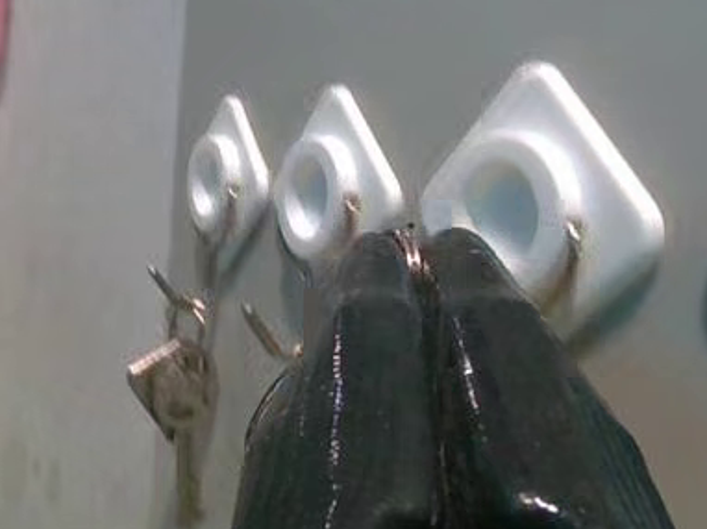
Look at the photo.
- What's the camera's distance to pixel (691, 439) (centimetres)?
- 10.4 centimetres
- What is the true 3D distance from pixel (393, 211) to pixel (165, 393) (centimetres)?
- 11.9 centimetres
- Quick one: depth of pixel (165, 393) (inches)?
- 9.5 inches
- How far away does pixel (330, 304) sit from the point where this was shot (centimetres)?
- 7.6 centimetres
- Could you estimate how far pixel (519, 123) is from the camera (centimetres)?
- 12.9 centimetres
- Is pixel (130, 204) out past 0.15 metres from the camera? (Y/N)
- Y
